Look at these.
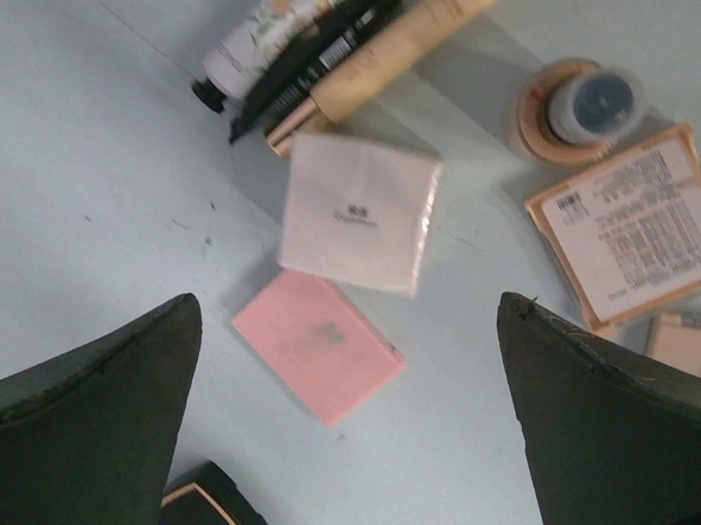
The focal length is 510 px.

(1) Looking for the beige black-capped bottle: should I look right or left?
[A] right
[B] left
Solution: A
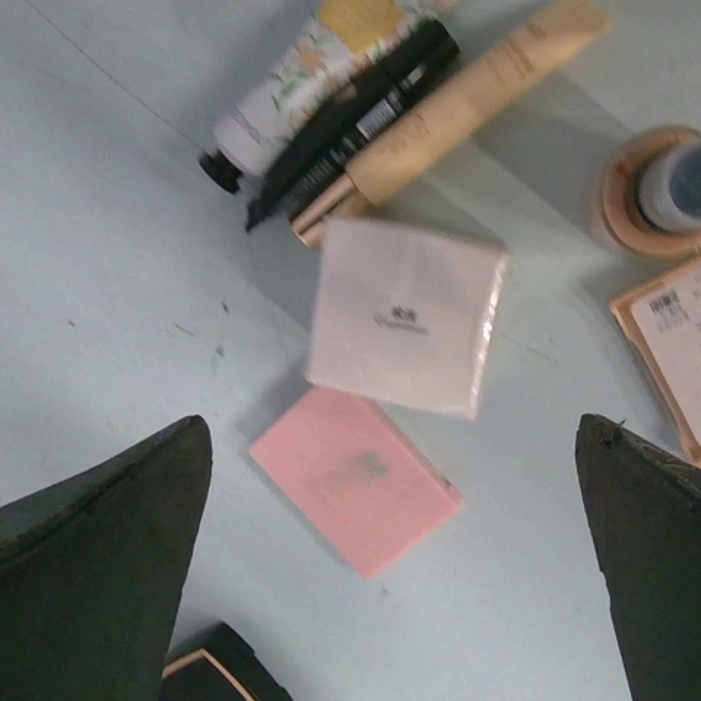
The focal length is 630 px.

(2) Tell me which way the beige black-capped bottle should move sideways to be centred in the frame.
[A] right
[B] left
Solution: B
